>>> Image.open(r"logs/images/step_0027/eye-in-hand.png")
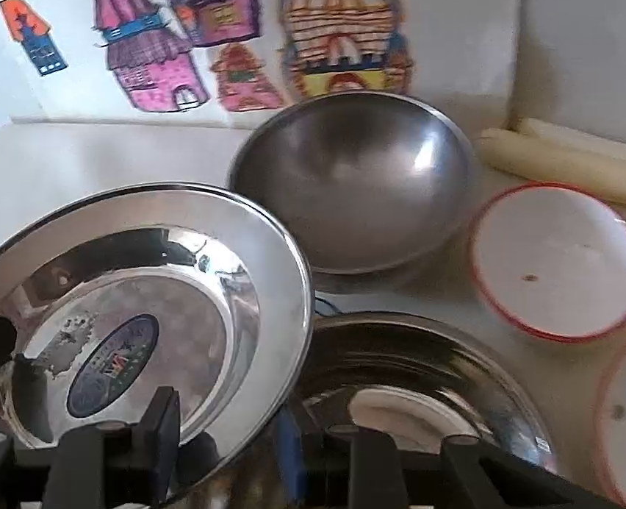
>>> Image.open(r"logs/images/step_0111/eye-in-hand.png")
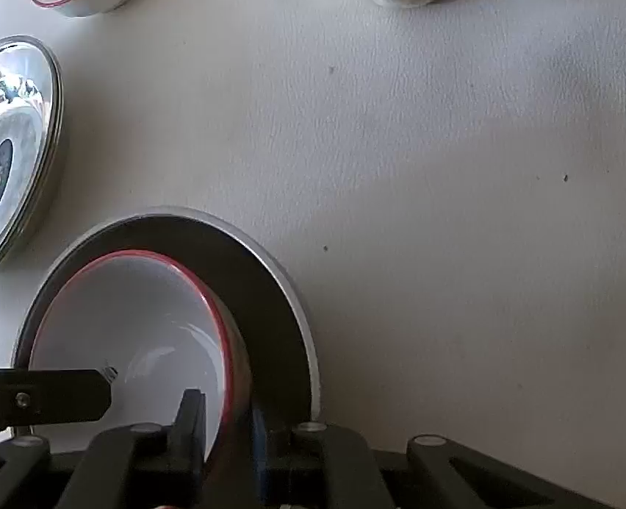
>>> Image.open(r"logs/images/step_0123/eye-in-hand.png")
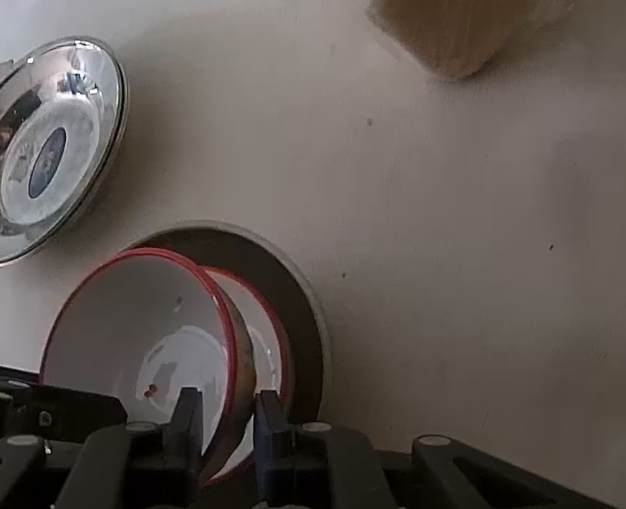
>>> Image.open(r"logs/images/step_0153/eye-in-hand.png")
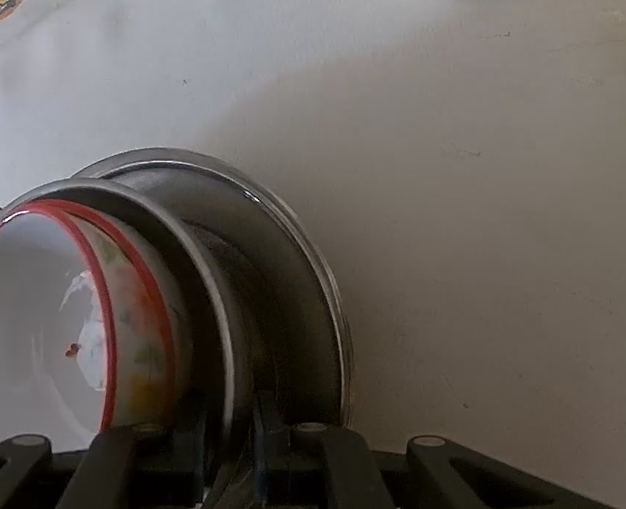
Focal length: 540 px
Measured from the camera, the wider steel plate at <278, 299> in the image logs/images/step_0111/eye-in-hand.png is 143 mm away.
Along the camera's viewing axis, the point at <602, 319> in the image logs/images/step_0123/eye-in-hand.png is 202 mm out.
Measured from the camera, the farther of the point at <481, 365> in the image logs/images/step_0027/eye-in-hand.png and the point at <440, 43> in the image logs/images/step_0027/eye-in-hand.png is the point at <440, 43> in the image logs/images/step_0027/eye-in-hand.png.
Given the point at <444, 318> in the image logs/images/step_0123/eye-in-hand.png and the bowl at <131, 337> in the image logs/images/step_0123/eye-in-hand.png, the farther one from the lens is the point at <444, 318> in the image logs/images/step_0123/eye-in-hand.png.
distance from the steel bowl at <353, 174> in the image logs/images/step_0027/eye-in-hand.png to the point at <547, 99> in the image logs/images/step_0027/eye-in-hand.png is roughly 126 mm
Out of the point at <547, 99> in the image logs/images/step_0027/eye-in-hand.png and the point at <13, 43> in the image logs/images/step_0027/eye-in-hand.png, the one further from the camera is the point at <13, 43> in the image logs/images/step_0027/eye-in-hand.png.
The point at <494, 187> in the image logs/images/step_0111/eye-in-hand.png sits 188 mm from the camera.
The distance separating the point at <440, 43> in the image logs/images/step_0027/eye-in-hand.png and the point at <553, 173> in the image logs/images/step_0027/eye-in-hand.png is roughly 95 mm.
